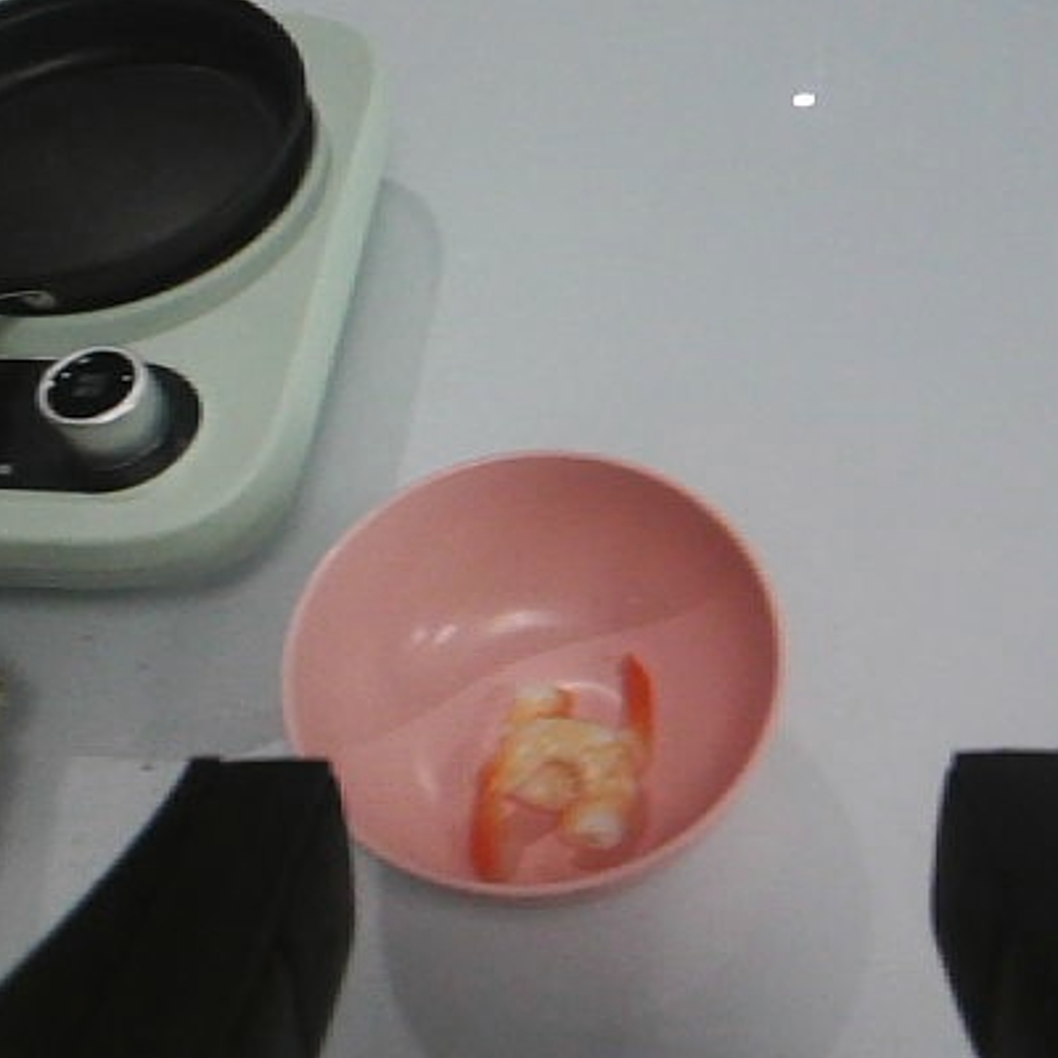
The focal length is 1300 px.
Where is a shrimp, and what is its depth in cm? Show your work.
Location: (559, 765)
Edge pixels: (478, 791), (651, 745)
Size in the image = sqrt((651 - 478)^2 + (791 - 745)^2) = 179 px
Physical size ≈ 5.1 cm
Distance from the camera = focal length * physical size / size in the image = 1300 * 5.1 / 179 = 37.0 cm
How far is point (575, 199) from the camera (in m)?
0.541
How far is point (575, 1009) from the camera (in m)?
0.348
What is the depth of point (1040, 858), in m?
0.096
